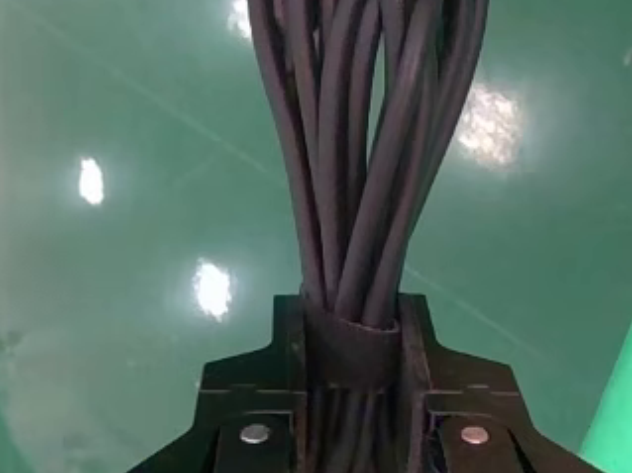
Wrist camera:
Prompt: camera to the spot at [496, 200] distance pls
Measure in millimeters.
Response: 486 millimeters

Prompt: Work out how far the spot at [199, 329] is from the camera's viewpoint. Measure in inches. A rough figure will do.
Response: 31 inches

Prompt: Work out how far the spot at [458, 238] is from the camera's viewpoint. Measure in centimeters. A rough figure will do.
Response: 51 centimeters

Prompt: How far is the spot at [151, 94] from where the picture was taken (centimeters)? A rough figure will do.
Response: 77 centimeters

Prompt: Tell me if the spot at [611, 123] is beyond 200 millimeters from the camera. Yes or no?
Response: yes

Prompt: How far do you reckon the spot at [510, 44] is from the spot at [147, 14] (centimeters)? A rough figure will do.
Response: 39 centimeters

